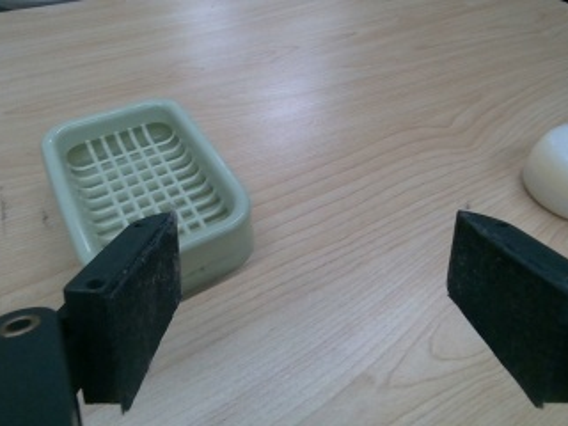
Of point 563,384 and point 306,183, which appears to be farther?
point 306,183

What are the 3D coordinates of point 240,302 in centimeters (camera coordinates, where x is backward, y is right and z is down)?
(-19.4, -2.2, 4.5)

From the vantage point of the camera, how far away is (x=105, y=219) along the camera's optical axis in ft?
0.658

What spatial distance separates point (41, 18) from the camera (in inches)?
14.89

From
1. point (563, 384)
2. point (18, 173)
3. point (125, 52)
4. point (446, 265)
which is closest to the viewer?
point (563, 384)

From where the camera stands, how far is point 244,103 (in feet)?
1.002

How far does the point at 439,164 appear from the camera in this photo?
0.899ft

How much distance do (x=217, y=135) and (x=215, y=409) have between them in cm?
18.2

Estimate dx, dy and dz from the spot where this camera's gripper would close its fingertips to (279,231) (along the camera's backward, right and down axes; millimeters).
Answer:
(-111, -10, 3)

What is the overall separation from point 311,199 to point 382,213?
1.76 inches

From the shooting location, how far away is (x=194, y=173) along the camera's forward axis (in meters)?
0.231

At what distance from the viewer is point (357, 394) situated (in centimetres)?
16.9

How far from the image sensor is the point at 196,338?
181mm

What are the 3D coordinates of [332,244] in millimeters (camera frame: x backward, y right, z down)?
(-222, 28, 18)

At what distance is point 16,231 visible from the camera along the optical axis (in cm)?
21.1

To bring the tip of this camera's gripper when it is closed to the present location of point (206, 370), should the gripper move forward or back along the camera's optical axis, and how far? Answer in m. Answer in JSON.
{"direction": "forward", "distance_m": 0.058}

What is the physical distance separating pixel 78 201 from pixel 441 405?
19.7 cm

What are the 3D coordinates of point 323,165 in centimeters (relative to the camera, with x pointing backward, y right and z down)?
(-26.5, 2.7, -3.2)

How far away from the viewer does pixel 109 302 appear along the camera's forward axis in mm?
64

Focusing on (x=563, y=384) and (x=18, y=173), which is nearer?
(x=563, y=384)

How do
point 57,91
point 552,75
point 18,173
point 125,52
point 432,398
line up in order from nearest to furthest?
point 432,398 < point 18,173 < point 57,91 < point 125,52 < point 552,75

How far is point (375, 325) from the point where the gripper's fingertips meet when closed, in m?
0.099

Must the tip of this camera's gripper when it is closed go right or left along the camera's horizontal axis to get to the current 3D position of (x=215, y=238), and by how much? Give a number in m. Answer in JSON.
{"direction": "left", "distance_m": 0.040}

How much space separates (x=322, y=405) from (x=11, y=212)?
0.660 ft

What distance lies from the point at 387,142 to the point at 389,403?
0.182 metres

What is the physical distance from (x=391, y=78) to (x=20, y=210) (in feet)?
0.994
